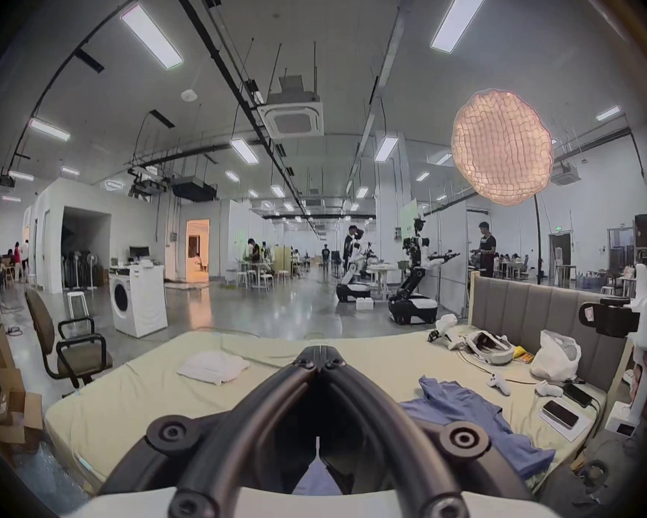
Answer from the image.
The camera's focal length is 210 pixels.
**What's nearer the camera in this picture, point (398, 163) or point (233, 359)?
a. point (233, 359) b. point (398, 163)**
a. point (233, 359)

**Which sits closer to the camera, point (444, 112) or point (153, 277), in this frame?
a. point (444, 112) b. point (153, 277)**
b. point (153, 277)

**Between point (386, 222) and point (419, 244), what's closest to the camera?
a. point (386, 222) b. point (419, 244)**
b. point (419, 244)

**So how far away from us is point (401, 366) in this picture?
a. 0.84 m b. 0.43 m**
a. 0.84 m

